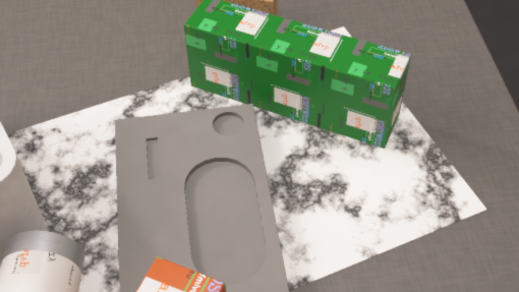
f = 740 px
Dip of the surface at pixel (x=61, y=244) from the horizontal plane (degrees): 39
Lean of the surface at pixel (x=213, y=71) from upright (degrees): 0
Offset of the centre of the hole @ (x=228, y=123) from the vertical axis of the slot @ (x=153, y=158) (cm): 6.7
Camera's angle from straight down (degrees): 39
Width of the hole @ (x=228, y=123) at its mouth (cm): 2.6
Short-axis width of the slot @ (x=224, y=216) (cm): 5.3
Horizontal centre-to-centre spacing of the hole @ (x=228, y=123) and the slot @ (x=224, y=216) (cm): 9.0
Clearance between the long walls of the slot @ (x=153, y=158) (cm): 0.9
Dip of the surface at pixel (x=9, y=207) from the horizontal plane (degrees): 90
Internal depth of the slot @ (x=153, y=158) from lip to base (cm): 0.3
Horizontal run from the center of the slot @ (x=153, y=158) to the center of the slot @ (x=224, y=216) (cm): 7.9
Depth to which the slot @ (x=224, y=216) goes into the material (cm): 0.5
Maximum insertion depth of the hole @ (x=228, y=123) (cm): 0.4
